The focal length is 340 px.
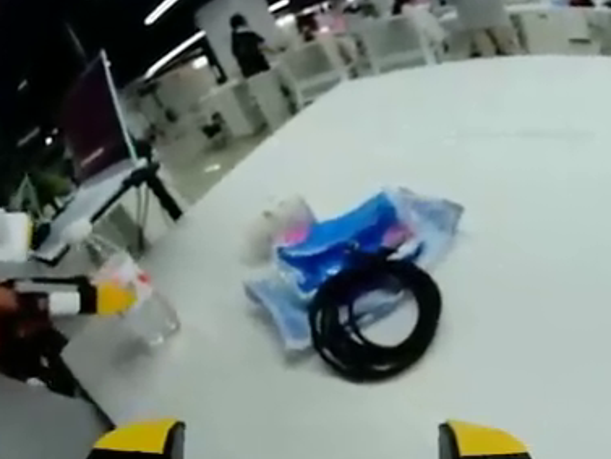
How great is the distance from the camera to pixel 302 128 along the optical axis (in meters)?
0.844

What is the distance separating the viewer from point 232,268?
446 mm

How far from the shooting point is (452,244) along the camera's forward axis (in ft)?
1.042

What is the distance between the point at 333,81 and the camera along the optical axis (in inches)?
109.14

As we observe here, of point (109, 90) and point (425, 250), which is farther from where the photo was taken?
point (109, 90)

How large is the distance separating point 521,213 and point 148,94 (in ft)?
16.520

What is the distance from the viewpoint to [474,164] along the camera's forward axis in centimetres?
41.5

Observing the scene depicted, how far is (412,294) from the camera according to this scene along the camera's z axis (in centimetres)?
28.0

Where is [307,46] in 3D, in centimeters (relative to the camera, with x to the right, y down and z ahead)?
(1.8, -158.1, 266.0)

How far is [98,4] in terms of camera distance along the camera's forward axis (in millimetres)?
2891

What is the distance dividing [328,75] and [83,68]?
2484 millimetres

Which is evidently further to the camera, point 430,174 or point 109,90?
point 109,90

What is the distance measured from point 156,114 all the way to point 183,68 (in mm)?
752

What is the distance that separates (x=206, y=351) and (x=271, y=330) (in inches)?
3.06

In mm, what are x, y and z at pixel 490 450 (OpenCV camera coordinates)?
(54, 62, 74)

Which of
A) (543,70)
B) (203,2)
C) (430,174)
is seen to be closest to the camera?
(430,174)

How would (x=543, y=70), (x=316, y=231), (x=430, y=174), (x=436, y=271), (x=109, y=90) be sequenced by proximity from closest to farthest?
(x=436, y=271)
(x=316, y=231)
(x=430, y=174)
(x=109, y=90)
(x=543, y=70)

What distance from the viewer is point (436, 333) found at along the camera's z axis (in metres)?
0.246

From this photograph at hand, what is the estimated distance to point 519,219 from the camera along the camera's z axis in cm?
30.4

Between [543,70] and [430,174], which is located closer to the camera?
[430,174]

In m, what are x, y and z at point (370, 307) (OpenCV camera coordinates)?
(0.056, 0.066, 0.286)

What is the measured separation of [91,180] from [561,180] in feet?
3.029

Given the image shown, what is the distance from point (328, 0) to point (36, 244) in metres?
3.450
